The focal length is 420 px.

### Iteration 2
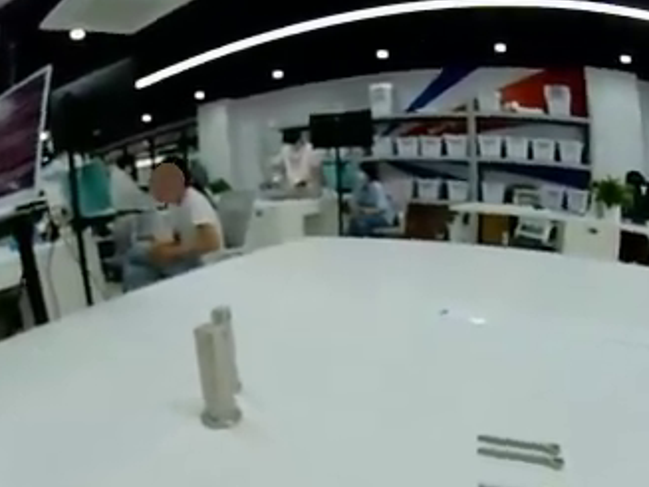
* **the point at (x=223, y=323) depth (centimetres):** 27.7
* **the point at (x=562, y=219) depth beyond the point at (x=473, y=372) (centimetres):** 223.6

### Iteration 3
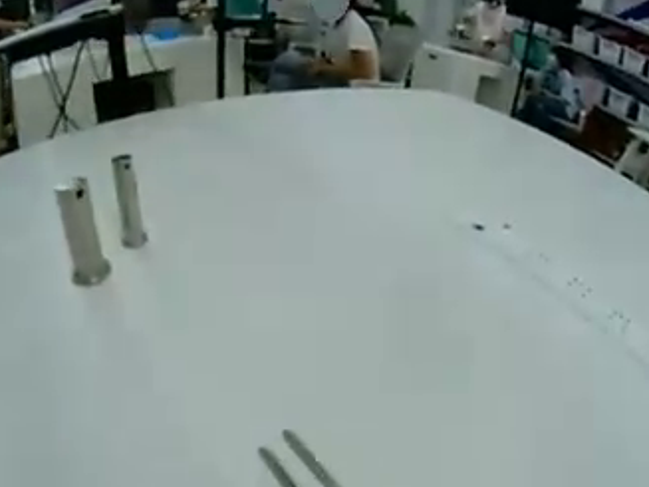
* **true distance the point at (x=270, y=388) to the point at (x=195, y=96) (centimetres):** 205.4

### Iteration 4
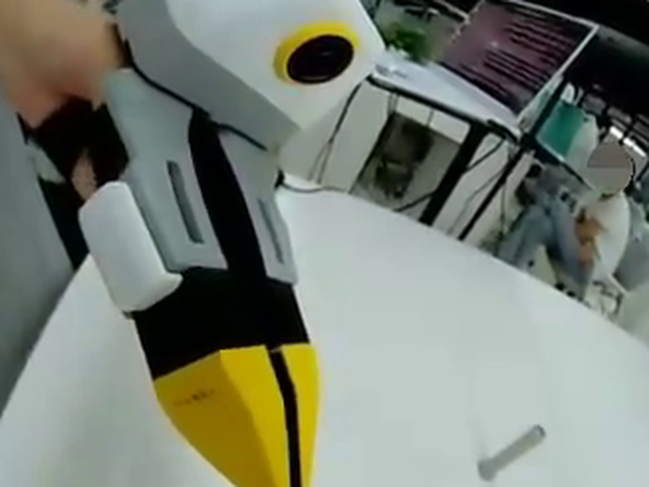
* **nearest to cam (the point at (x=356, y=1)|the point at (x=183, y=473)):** point at (x=356, y=1)
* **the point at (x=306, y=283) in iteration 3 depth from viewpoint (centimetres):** 24.4
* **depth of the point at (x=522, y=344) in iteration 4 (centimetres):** 45.6

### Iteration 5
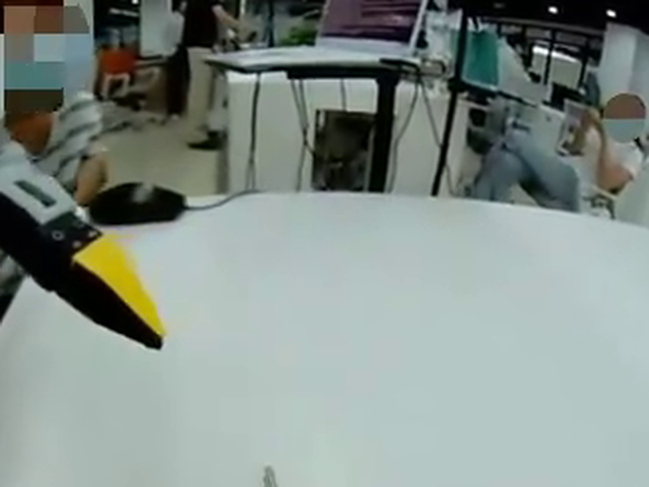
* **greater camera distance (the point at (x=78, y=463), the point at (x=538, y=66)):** point at (x=538, y=66)
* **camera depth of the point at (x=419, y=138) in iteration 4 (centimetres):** 247.6
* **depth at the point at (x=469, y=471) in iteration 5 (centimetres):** 19.3
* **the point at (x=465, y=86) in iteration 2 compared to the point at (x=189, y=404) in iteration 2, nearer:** point at (x=189, y=404) in iteration 2
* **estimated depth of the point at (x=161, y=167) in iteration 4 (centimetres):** 10.1
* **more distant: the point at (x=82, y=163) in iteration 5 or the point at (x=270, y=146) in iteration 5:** point at (x=270, y=146) in iteration 5
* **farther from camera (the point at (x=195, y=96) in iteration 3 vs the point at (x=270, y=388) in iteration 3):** point at (x=195, y=96) in iteration 3
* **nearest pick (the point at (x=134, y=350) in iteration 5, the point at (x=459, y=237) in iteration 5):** point at (x=134, y=350) in iteration 5
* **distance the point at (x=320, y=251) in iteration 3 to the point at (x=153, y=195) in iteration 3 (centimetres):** 15.6
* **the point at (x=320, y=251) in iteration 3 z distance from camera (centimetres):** 27.6
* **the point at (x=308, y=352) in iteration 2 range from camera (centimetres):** 35.9
